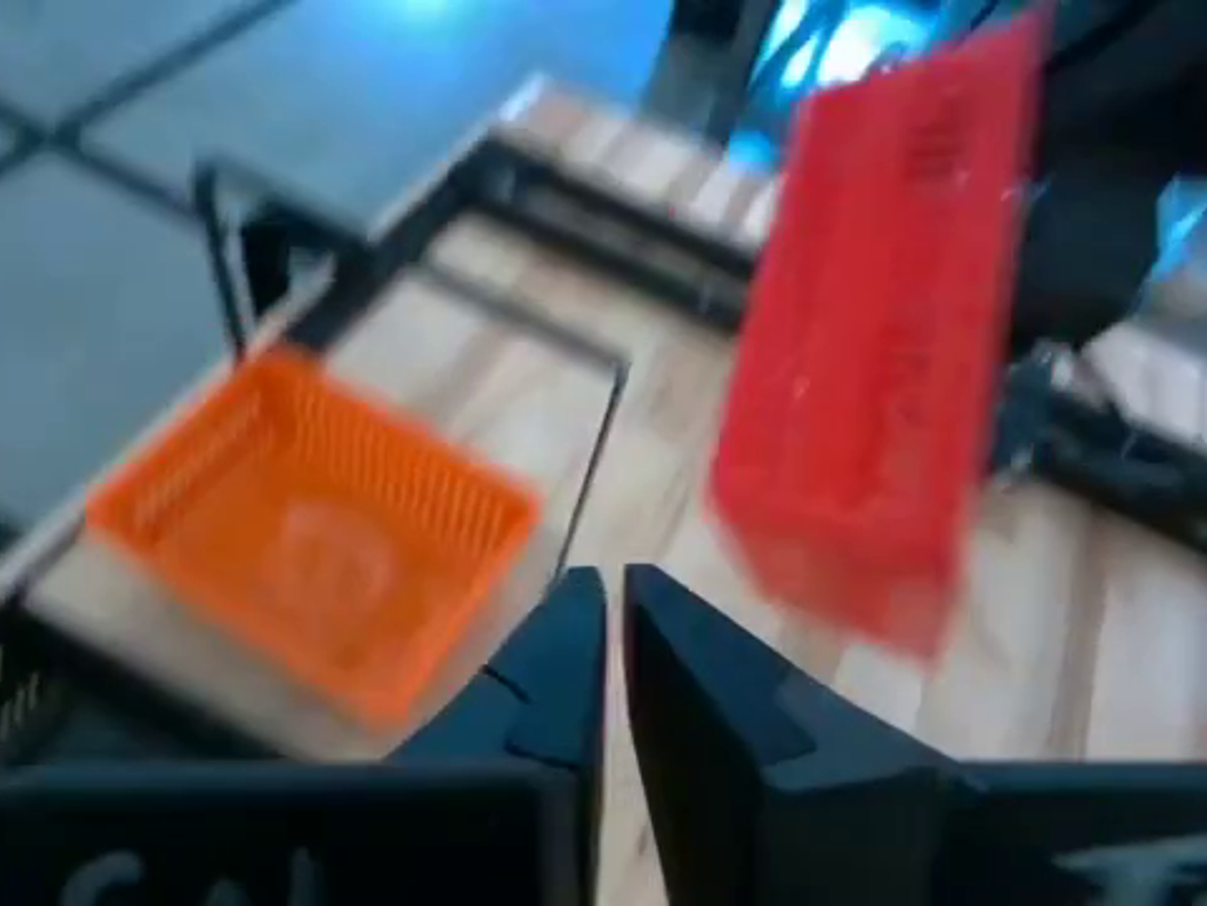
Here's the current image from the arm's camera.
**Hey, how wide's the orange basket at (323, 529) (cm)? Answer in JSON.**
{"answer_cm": 15.0}

